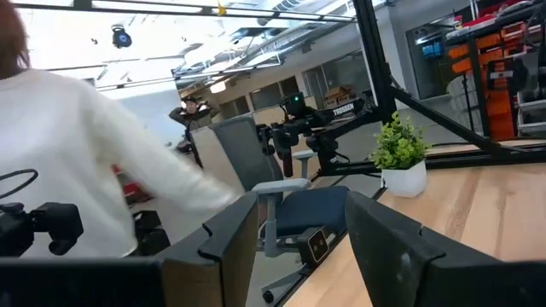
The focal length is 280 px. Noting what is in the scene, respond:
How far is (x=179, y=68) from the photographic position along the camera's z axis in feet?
16.819

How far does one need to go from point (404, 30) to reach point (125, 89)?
4984mm

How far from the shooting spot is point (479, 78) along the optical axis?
2.251 metres

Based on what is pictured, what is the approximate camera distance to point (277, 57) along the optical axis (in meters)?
5.050

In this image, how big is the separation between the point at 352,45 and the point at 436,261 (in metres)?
5.370

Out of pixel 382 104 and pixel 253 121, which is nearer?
pixel 382 104

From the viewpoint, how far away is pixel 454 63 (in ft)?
7.902

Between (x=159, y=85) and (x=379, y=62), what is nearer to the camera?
(x=379, y=62)

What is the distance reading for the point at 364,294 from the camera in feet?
1.196

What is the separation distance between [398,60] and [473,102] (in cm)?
266.8

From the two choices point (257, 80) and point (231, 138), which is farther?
point (257, 80)

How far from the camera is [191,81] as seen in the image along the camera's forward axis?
5172 mm

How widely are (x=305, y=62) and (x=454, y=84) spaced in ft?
9.700

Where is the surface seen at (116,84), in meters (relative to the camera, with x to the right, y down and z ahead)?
(-2.832, -1.272, 4.920)

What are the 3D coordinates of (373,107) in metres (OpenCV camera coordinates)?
(0.277, -0.136, 0.769)

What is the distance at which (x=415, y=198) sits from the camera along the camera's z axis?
583 millimetres

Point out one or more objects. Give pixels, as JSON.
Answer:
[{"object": "person", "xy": [85, 162]}]

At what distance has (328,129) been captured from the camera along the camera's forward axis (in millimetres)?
869
